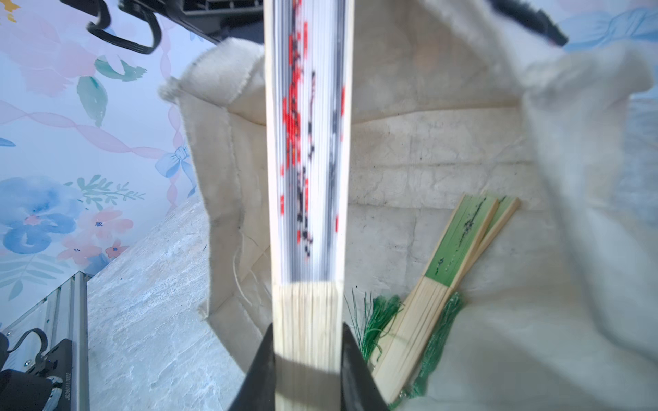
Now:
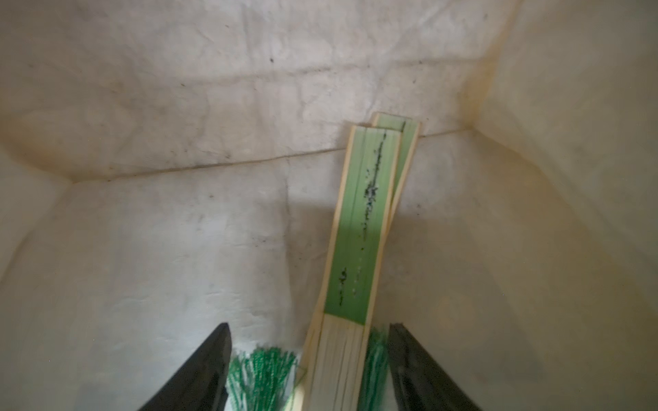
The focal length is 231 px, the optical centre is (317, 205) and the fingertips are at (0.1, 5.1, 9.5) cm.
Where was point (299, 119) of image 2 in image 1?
[431, 189]
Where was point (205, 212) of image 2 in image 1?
[367, 224]
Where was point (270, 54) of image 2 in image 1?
[420, 156]
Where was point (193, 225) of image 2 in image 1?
[359, 229]
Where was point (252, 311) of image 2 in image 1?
[379, 279]
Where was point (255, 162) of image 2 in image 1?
[399, 208]
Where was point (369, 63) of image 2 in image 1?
[481, 162]
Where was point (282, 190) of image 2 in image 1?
[412, 223]
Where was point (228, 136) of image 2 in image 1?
[388, 192]
